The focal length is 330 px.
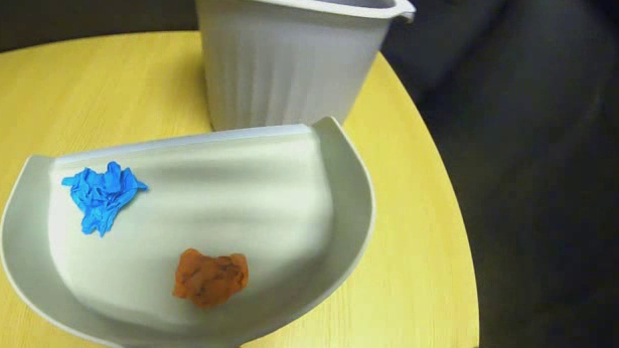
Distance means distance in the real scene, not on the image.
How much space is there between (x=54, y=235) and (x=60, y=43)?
525 mm

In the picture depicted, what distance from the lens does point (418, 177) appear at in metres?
0.373

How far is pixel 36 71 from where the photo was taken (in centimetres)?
36.5

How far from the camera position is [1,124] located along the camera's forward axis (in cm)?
28.4

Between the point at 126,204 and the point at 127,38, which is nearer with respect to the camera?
the point at 126,204

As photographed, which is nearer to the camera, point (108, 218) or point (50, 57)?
point (108, 218)

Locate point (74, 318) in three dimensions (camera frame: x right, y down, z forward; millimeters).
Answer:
(-98, 74, 100)

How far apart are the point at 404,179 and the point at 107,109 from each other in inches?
14.67

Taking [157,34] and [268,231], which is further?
[157,34]

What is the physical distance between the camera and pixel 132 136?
0.318m

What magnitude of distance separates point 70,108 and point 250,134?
1.013ft

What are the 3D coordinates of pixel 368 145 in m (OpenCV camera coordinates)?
(0.073, -0.039, 0.385)

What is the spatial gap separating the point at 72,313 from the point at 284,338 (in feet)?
0.564

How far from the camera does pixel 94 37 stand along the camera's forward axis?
0.448 m

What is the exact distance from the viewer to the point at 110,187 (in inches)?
6.33

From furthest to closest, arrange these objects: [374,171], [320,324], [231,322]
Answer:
[374,171] > [320,324] > [231,322]

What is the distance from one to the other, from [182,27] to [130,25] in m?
0.089

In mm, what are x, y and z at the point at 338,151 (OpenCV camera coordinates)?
(17, -14, 183)

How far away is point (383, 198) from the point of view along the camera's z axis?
0.342 m

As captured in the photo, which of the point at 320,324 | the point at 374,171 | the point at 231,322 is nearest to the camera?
the point at 231,322

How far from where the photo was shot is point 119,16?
0.399 m

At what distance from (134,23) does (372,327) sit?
577 mm

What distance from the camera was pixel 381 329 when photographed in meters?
0.253
